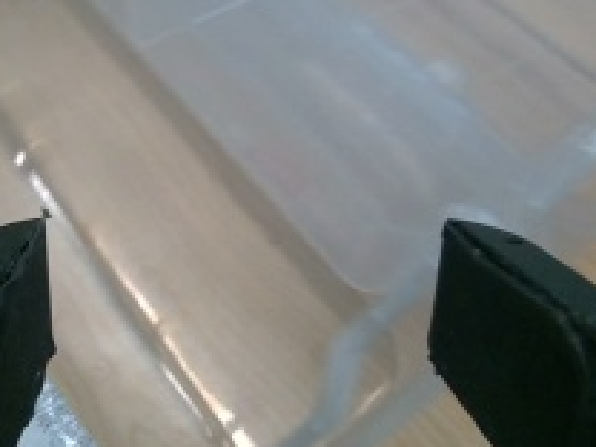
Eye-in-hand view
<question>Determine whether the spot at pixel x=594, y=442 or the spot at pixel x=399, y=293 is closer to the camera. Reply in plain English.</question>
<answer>That would be the spot at pixel x=594, y=442.</answer>
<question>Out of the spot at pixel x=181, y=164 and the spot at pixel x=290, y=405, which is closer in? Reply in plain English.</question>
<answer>The spot at pixel x=290, y=405 is nearer.</answer>
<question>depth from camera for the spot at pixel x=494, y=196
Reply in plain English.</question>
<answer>12.2 inches.</answer>
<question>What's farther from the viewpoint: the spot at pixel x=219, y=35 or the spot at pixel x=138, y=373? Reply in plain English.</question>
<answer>I think the spot at pixel x=219, y=35.</answer>
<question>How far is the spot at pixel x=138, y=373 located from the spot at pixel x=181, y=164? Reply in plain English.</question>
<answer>~4.0 inches</answer>
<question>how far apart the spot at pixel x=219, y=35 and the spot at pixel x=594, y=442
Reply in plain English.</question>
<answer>I'd say 11.8 inches.</answer>
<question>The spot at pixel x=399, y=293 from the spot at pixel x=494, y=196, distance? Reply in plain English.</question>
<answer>It comes to 2.9 inches.</answer>
